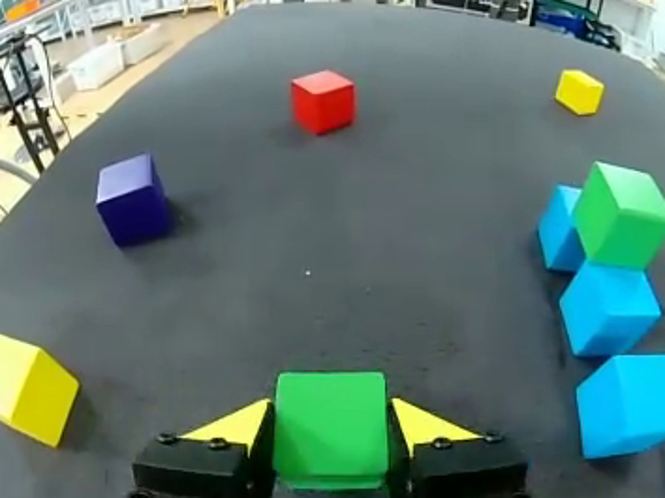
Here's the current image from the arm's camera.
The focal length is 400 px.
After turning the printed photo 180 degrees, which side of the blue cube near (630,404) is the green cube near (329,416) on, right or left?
Right

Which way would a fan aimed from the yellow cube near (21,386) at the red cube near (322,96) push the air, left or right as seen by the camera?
Right

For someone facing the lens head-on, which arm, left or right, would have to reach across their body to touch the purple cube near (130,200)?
Left

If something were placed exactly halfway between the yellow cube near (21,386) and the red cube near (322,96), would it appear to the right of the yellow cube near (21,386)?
Yes

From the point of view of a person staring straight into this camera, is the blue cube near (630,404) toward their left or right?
Left

